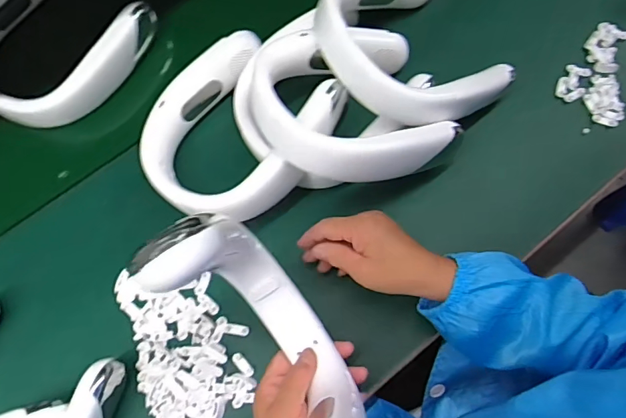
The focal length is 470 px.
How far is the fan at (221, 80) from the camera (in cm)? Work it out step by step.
Edge pixels: (259, 39), (159, 195)
True size ≈ 20.4 cm
Size in the image = √((259 − 159)² + (195 − 39)²) = 185 px
Depth = focal length × true size / size in the image = 470 × 20.4 / 185 = 51.8 cm
